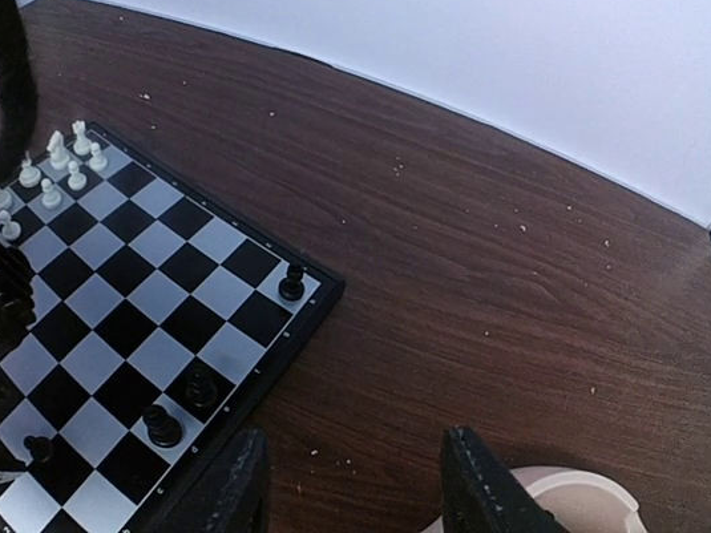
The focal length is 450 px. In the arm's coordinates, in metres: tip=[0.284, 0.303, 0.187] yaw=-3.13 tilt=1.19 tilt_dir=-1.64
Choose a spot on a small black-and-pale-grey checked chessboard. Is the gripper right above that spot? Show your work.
Small black-and-pale-grey checked chessboard: pixel (154, 281)
Where the gripper would land: (299, 517)
Offset right in the picture ≈ -0.107 m
Offset up in the picture ≈ 0.140 m
Picture right, in the arm's axes = (cos(yaw), sin(yaw)) = (cos(-3.13), sin(-3.13)) = (-1.000, -0.012)
Picture up, in the arm's axes = (-sin(yaw), cos(yaw)) = (0.012, -1.000)
Move = offset right × picture right + offset up × picture up = -0.107 × (-1.000, -0.012) + 0.140 × (0.012, -1.000) = (0.109, -0.139) m
Target = tip + move = (0.284, 0.303) + (0.109, -0.139) = (0.393, 0.164) m
Distance to move = √(0.109² + (-0.139)²) = 0.177 m
Lined up (within 0.02 m)? 0.177 ≥ 0.02, so no
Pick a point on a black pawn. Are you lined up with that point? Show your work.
Black pawn: pixel (164, 429)
Where the gripper would land: (299, 517)
Offset right in the picture ≈ -0.077 m
Offset up in the picture ≈ 0.037 m
Picture right, in the arm's axes = (cos(yaw), sin(yaw)) = (cos(-3.13), sin(-3.13)) = (-1.000, -0.012)
Picture up, in the arm's axes = (-sin(yaw), cos(yaw)) = (0.012, -1.000)
Move = offset right × picture right + offset up × picture up = -0.077 × (-1.000, -0.012) + 0.037 × (0.012, -1.000) = (0.077, -0.036) m
Target = tip + move = (0.284, 0.303) + (0.077, -0.036) = (0.361, 0.267) m
Distance to move = √(0.077² + (-0.036)²) = 0.085 m
Lined up (within 0.02 m)? 0.085 ≥ 0.02, so no
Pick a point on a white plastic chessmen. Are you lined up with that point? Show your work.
White plastic chessmen: pixel (79, 180)
Where the gripper would land: (299, 517)
Offset right in the picture ≈ -0.195 m
Offset up in the picture ≈ 0.217 m
Picture right, in the arm's axes = (cos(yaw), sin(yaw)) = (cos(-3.13), sin(-3.13)) = (-1.000, -0.012)
Picture up, in the arm's axes = (-sin(yaw), cos(yaw)) = (0.012, -1.000)
Move = offset right × picture right + offset up × picture up = -0.195 × (-1.000, -0.012) + 0.217 × (0.012, -1.000) = (0.198, -0.215) m
Target = tip + move = (0.284, 0.303) + (0.198, -0.215) = (0.482, 0.088) m
Distance to move = √(0.198² + (-0.215)²) = 0.292 m
Lined up (within 0.02 m)? 0.292 ≥ 0.02, so no
